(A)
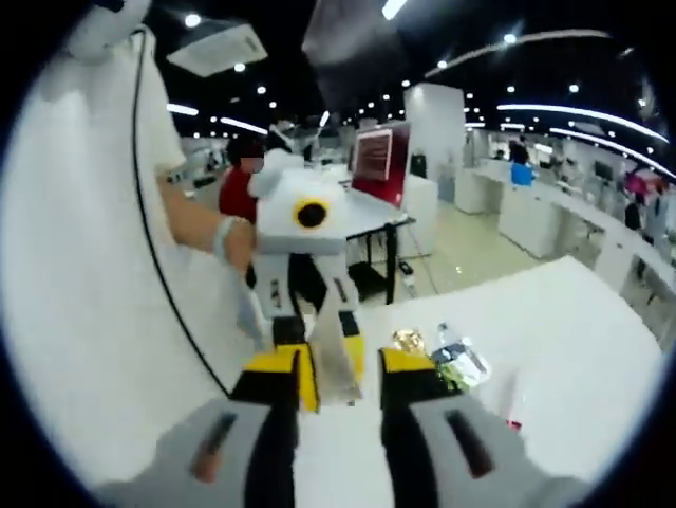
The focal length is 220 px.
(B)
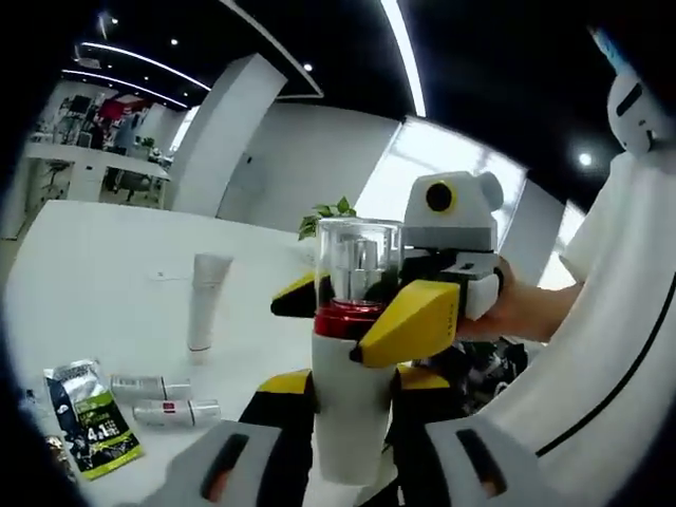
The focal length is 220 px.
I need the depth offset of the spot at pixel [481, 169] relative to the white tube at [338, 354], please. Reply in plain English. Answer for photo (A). 101.6 in more distance.
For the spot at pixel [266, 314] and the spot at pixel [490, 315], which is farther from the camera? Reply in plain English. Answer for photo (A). The spot at pixel [490, 315], I'd say.
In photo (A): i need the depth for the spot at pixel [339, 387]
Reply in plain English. Its depth is about 4.6 in.
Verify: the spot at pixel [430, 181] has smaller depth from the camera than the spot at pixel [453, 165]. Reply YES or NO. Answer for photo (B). YES.
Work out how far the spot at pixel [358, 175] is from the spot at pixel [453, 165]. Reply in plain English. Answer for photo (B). Estimated: 46.2 in.
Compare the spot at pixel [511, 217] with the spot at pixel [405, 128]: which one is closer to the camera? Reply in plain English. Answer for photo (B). The spot at pixel [511, 217] is nearer.
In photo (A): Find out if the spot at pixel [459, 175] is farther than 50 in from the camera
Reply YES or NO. YES.
